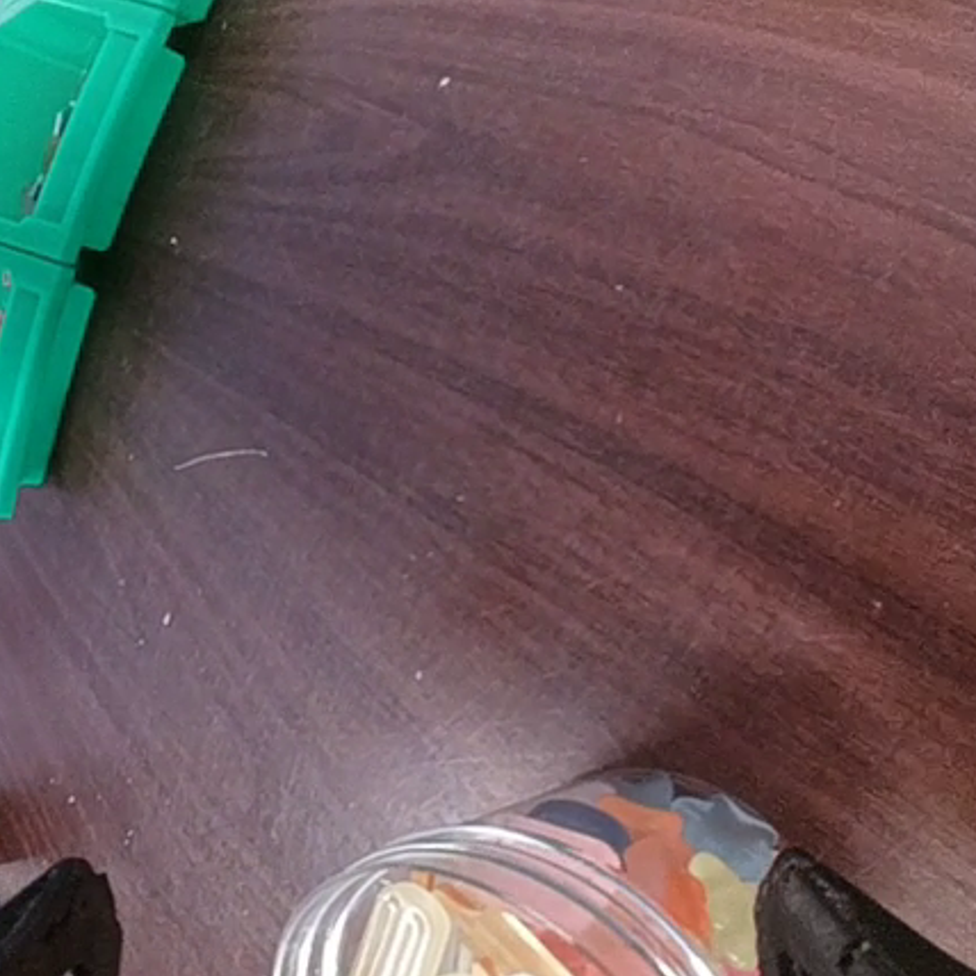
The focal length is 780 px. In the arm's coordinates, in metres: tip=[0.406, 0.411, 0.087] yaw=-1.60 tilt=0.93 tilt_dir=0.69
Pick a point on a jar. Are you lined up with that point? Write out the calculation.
Jar: pixel (578, 917)
Going straight down, the gripper lands at: (453, 903)
Error right in the image ≈ 0.017 m
Error up in the image ≈ -0.001 m
Image right, in the arm's axes = (cos(yaw), sin(yaw)) = (cos(-1.60), sin(-1.60)) = (-0.029, -1.000)
Image up, in the arm's axes = (-sin(yaw), cos(yaw)) = (1.000, -0.029)
Move = error right * image right + error up * image up = 0.017 * (-0.029, -1.000) + (-0.001) * (1.000, -0.029) = (-0.001, -0.017) m
Target = tip + move = (0.406, 0.411) + (-0.001, -0.017) = (0.405, 0.394) m
Distance to move = sqrt((-0.001)^2 + (-0.017)^2) = 0.017 m
Lined up (within 0.02 m)? 0.017 < 0.02, so yes
